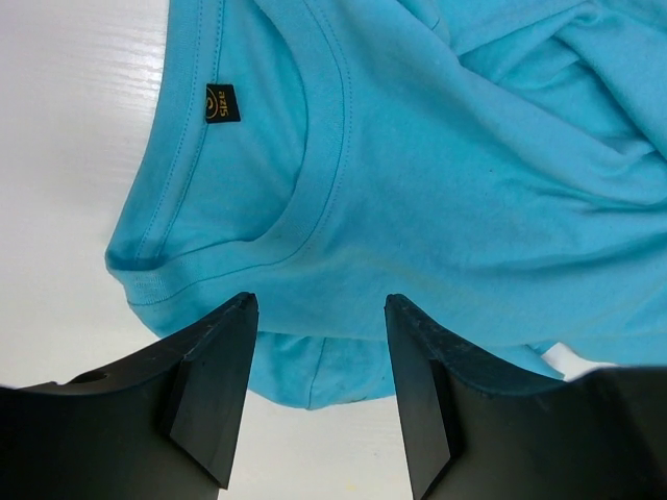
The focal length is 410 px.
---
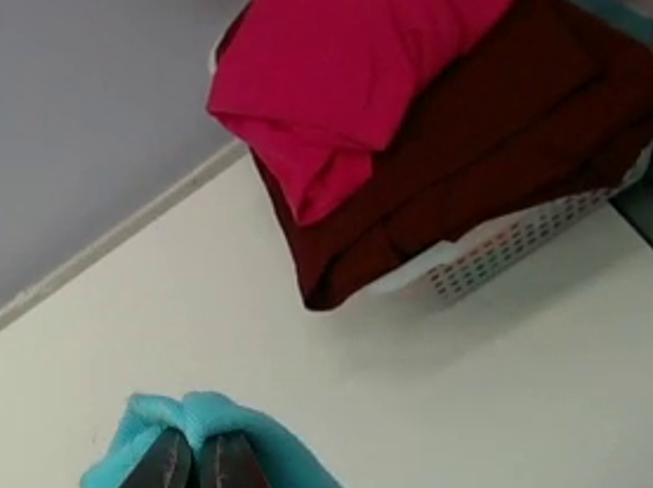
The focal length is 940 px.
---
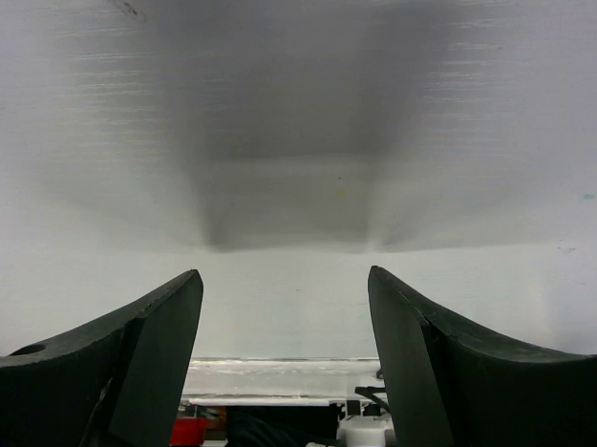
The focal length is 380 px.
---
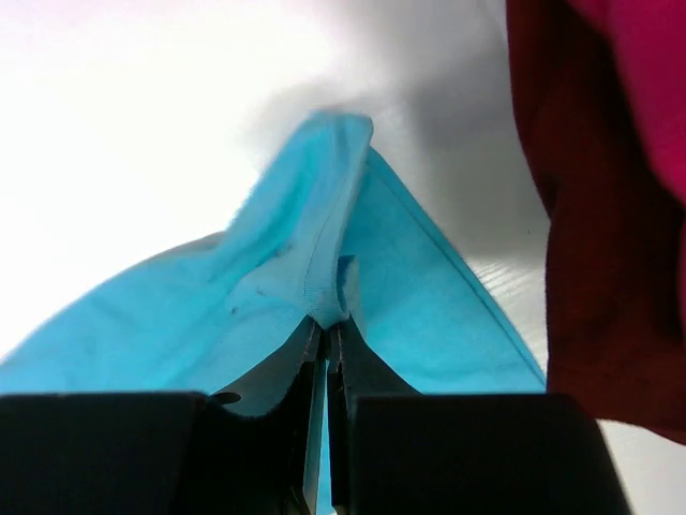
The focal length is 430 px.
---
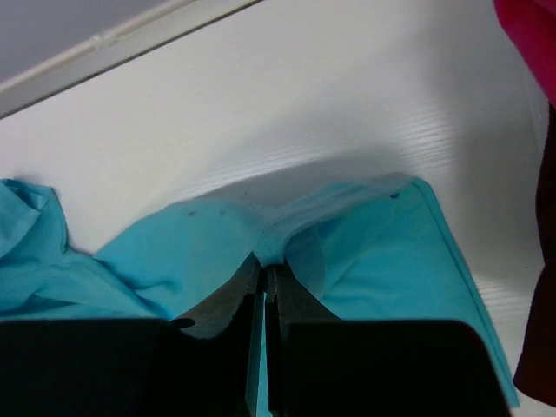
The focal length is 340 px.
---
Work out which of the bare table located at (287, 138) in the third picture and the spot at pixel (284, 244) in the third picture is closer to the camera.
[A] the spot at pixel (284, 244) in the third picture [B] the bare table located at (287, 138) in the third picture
B
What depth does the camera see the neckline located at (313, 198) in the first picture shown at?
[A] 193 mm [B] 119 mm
A
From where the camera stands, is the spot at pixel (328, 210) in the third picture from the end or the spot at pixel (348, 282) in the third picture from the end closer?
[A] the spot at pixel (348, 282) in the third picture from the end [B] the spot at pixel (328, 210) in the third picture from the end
B
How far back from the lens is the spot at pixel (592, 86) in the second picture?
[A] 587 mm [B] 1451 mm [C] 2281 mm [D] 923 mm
A
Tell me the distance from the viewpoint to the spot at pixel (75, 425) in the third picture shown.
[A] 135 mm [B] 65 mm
B
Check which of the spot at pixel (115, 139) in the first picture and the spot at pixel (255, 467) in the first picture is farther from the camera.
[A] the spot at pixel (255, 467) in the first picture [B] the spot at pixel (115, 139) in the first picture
A
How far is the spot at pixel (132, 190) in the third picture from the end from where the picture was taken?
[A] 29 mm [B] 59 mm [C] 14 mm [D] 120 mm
D
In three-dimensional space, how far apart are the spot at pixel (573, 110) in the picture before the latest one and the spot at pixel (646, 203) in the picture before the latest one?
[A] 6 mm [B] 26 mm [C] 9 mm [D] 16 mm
B
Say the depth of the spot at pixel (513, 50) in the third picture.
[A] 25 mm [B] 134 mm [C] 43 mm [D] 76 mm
D
